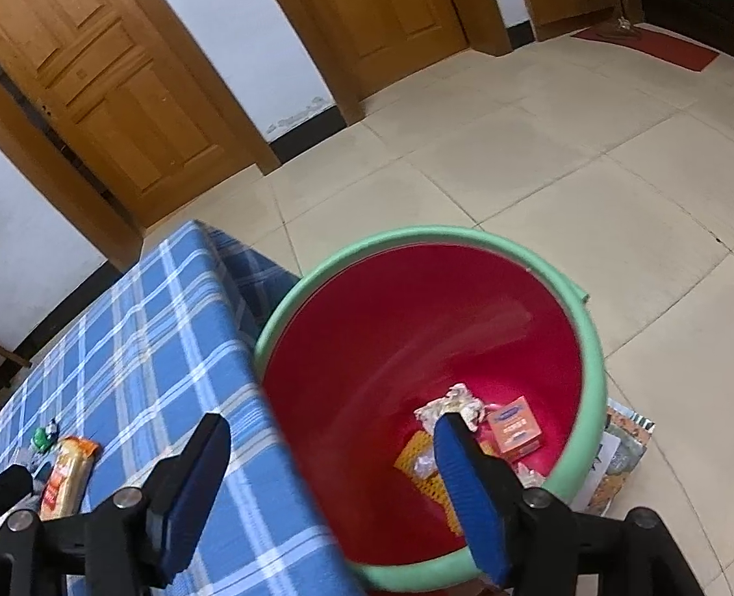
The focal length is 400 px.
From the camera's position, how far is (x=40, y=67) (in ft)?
3.90

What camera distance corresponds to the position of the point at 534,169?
1.08 metres

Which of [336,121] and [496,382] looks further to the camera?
[336,121]

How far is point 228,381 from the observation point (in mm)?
247

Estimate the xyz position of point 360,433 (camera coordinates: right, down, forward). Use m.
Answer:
(-0.005, 0.141, 0.400)

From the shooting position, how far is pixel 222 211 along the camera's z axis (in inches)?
67.17

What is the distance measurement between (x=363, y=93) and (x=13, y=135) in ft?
5.63

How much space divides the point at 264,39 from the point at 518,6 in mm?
1298

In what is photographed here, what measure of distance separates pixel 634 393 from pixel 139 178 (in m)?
2.22

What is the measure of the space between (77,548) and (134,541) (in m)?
0.01

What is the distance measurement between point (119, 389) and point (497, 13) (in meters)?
2.14

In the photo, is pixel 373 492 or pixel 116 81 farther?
pixel 116 81

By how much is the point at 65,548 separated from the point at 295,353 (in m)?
0.27

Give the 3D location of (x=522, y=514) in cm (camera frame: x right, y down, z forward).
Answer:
(3.4, 4.5, 7.1)

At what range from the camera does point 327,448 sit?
0.36 meters

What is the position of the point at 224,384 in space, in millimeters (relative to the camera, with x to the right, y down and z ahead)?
(-94, 57, 247)

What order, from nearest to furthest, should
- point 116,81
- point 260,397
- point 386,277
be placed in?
point 260,397 → point 386,277 → point 116,81

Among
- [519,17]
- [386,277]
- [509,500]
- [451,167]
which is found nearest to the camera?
[509,500]

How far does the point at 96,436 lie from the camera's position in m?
0.27

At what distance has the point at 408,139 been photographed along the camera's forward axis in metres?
1.45

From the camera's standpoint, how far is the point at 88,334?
391mm

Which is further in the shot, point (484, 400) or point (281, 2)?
point (281, 2)

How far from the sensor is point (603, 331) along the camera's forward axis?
28.11 inches
